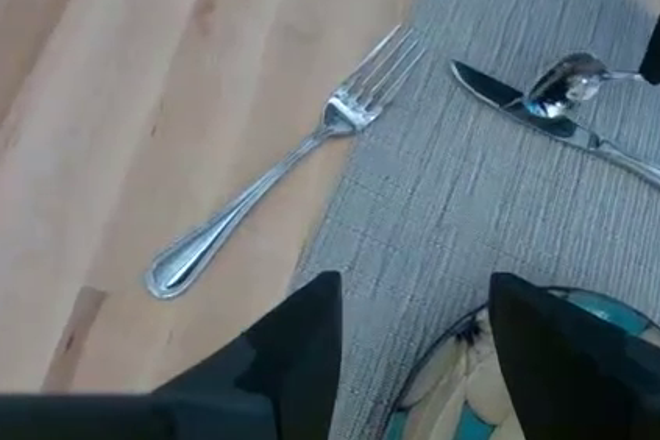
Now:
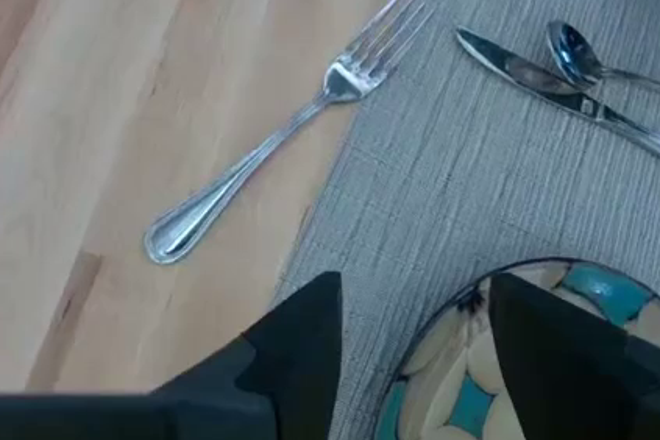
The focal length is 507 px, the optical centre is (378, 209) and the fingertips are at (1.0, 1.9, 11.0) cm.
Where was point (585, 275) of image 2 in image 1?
[583, 303]
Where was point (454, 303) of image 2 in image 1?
[452, 333]
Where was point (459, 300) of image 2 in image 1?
[457, 330]
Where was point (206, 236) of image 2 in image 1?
[207, 270]
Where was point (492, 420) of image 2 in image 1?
out of view
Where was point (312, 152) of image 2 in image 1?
[310, 186]
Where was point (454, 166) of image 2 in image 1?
[450, 196]
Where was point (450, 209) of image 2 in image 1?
[447, 240]
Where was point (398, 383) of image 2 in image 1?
[398, 414]
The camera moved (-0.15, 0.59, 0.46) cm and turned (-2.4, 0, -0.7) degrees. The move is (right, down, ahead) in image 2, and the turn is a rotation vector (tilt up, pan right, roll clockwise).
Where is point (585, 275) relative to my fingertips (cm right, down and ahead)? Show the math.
In image 1: (583, 303)
Lens distortion: small
With the camera's turn undone = (583, 303) rotated by (2.4, 0, 0.7) degrees = (581, 284)
Shift in y = 284 - 275 = 9 px, too small to triangulate
Estimated depth ≈ 27.4 cm
Right of the camera = (x - centre x) × depth / focal length = (585 - 378) × 27.4 / 507 = 11.2 cm
Down from the camera = (y - centre y) × depth / focal length = (275 - 209) × 27.4 / 507 = 3.6 cm
Offset = (right, down, depth) - fingertips = (11.2, 3.6, 27.4) - (1.0, 1.9, 11.0) = (10.2, 1.7, 16.4) cm
Would closing now pinch that exact spot? no
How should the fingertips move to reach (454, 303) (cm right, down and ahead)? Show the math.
In image 1: (452, 333)
Lens distortion: small
With the camera's turn undone = (452, 333) rotated by (2.4, 0, 0.7) degrees = (450, 312)
Shift in y = 312 - 303 = 9 px, too small to triangulate
Estimated depth ≈ 25.6 cm
Right of the camera = (x - centre x) × depth / focal length = (454 - 378) × 25.6 / 507 = 3.8 cm
Down from the camera = (y - centre y) × depth / focal length = (303 - 209) × 25.6 / 507 = 4.7 cm
Offset = (right, down, depth) - fingertips = (3.8, 4.7, 25.6) - (1.0, 1.9, 11.0) = (2.8, 2.8, 14.6) cm
Would closing now pinch that exact spot? no
